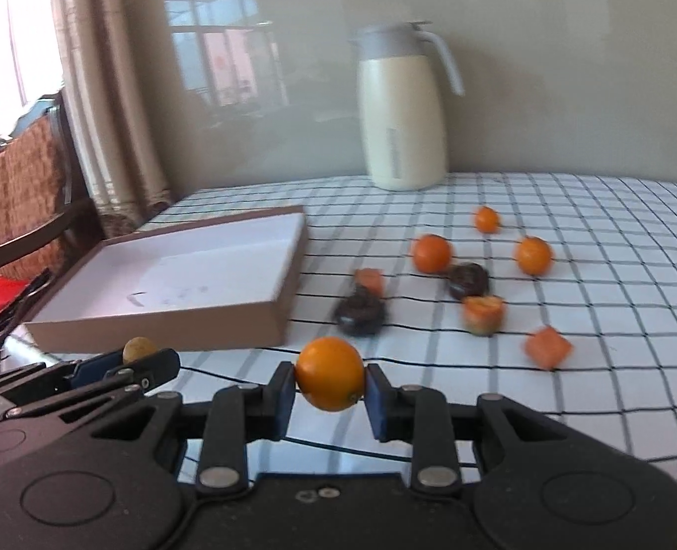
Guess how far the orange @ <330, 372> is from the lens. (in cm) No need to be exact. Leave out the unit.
13
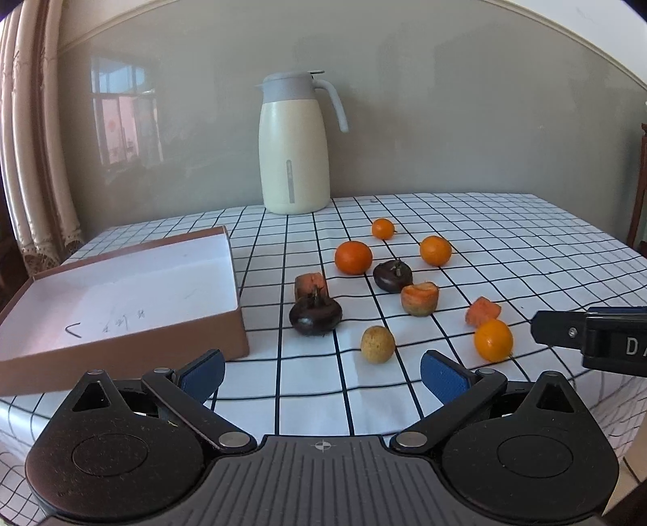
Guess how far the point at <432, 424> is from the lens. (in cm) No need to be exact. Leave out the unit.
7
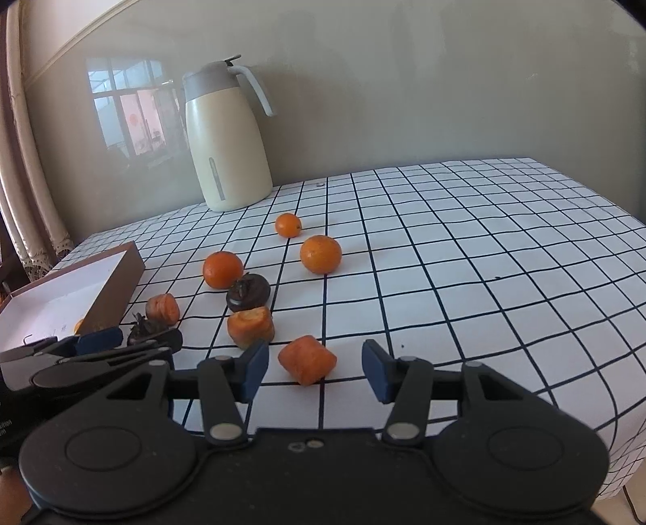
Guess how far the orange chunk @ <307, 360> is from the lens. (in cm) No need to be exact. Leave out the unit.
17
